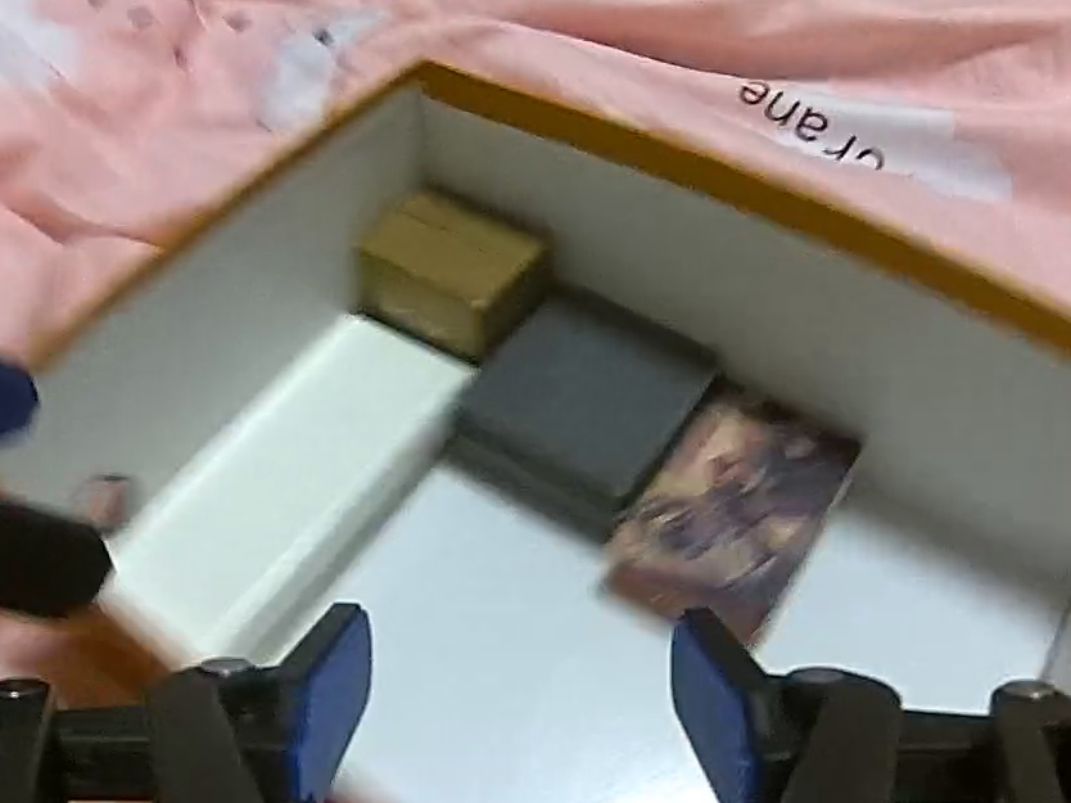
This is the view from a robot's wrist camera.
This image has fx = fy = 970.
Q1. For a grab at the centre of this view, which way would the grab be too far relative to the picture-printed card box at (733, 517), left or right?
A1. Left.

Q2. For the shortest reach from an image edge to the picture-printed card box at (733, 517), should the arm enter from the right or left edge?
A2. Right.

